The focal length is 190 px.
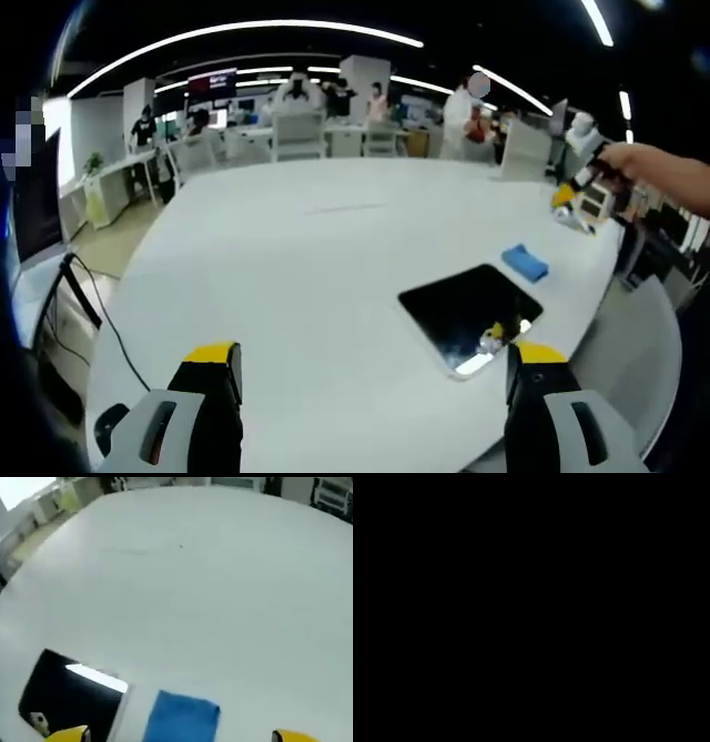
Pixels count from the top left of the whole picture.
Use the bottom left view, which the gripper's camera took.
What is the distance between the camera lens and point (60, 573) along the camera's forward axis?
1.711ft

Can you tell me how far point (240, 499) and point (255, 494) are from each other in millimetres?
147

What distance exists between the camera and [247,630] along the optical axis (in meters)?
0.318

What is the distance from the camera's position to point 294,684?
9.72 inches

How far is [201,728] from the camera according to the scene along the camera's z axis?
0.724ft

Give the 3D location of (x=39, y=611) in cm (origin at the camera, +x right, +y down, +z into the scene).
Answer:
(-36.6, -1.0, 43.2)

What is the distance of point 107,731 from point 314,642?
1.244 ft

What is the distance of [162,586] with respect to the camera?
1.335 ft

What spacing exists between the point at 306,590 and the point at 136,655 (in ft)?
1.243

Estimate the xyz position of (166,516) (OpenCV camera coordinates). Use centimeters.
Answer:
(-3.2, -33.5, 63.5)

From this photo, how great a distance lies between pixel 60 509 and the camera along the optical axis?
365.7 centimetres

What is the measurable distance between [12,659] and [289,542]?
2.662 ft

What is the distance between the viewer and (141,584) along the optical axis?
0.421 meters

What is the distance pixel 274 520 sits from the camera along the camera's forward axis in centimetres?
56.6

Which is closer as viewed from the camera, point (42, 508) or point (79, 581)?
point (79, 581)

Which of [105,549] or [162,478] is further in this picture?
[162,478]

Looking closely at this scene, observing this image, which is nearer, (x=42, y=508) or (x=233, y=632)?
(x=233, y=632)

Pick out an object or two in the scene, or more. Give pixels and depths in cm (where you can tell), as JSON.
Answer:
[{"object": "mirror", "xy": [71, 695]}, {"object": "cloth", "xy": [181, 730], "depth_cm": 22.2}]
